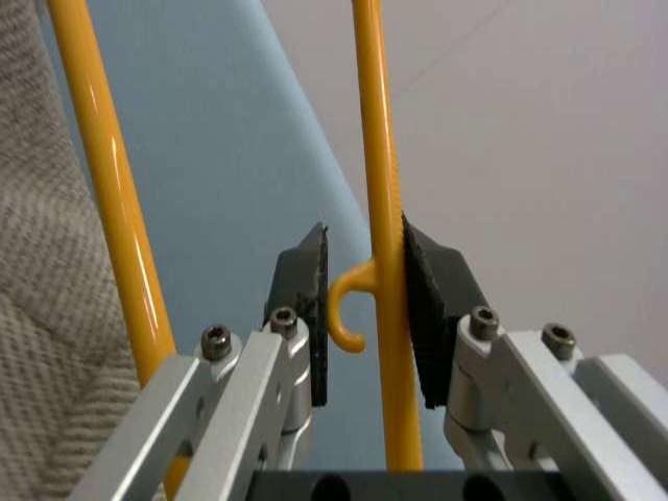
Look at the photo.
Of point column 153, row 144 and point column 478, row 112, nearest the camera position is point column 153, row 144.
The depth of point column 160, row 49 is 0.564 meters.
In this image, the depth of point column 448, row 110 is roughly 0.678 meters.
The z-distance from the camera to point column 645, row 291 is 0.636 meters.
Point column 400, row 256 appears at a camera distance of 0.131 meters.
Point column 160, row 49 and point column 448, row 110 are 0.536 meters apart.
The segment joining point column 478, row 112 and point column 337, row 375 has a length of 0.477 meters.
